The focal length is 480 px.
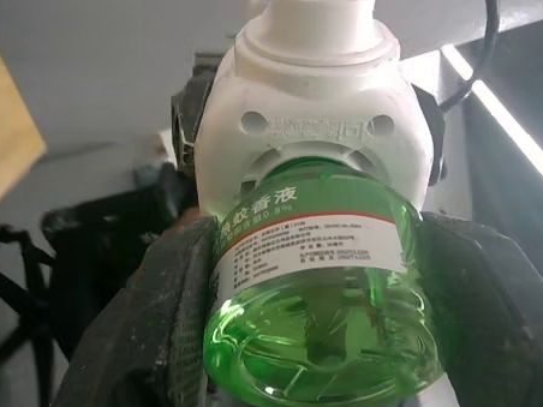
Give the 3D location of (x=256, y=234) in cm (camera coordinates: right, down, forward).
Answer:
(-0.3, 0.5, 8.2)

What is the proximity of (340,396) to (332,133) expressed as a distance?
52mm

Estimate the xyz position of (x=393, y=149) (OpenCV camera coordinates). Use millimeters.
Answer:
(27, -12, 102)

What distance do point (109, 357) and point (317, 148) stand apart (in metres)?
0.059

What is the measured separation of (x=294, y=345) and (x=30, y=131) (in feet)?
1.804

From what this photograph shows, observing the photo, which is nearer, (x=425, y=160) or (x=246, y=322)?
(x=246, y=322)

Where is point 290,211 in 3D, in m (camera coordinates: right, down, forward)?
(0.003, 0.001, 0.085)

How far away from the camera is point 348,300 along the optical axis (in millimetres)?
75

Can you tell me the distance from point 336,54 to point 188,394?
69mm

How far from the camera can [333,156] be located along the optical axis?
101 mm

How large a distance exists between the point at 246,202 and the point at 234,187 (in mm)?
20

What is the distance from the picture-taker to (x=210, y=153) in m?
0.105

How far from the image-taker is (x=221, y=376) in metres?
0.083

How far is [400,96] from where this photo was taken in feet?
0.326

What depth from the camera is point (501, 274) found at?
0.068 m

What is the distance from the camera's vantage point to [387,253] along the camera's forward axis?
75 mm

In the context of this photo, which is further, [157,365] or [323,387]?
[323,387]

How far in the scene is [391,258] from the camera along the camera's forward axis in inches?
2.94

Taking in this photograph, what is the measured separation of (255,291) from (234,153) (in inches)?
1.53

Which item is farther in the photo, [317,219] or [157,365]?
[317,219]

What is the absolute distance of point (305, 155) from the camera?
0.101 m
